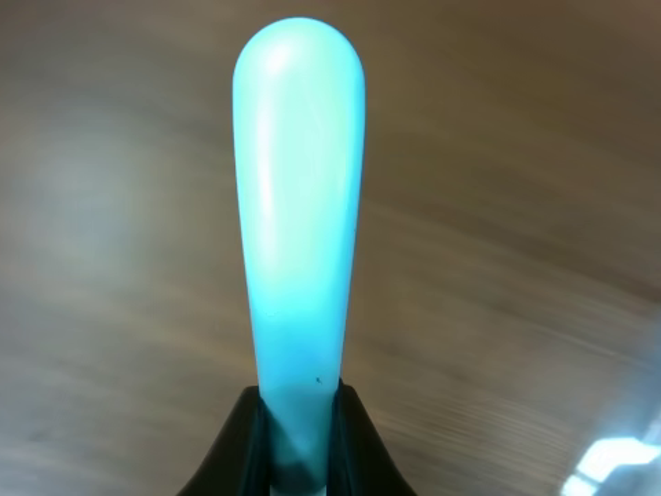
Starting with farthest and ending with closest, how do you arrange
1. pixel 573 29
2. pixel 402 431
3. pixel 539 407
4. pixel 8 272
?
1. pixel 573 29
2. pixel 539 407
3. pixel 402 431
4. pixel 8 272

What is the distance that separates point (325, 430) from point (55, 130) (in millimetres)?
261

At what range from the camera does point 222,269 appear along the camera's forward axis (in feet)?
0.891

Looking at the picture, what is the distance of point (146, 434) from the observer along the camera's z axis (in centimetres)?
25.3

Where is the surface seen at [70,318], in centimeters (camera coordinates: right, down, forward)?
(-15.1, 4.1, 25.0)

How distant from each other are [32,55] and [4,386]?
197 millimetres

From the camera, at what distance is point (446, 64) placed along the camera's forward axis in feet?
1.042

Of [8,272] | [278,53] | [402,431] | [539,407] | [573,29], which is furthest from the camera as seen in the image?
[573,29]

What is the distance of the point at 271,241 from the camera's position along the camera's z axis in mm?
73

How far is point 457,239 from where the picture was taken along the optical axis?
30.7cm

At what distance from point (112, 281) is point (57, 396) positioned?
71 mm

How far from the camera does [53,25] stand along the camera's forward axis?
0.866 feet

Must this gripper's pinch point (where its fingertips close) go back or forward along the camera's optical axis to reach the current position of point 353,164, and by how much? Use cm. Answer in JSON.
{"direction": "back", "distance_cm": 2.2}

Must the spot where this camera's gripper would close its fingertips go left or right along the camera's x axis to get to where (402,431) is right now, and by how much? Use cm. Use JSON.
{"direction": "right", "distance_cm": 5.2}

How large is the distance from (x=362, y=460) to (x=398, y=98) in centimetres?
28.1

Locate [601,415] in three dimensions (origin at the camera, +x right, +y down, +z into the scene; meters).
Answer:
(0.185, 0.115, 0.316)

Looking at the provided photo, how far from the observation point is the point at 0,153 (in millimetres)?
251

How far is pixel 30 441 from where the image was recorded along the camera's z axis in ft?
0.786

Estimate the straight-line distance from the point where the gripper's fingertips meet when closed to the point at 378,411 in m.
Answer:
0.204

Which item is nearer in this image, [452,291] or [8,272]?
[8,272]

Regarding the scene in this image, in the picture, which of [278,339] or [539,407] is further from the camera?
[539,407]

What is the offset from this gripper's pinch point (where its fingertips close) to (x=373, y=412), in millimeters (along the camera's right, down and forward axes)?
(34, 70, 188)

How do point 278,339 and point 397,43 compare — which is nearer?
point 278,339

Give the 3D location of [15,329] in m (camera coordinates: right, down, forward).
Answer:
(-0.180, 0.047, 0.243)

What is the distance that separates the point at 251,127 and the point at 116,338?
0.229 m

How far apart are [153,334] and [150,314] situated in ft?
0.038

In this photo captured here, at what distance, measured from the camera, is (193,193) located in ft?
0.893
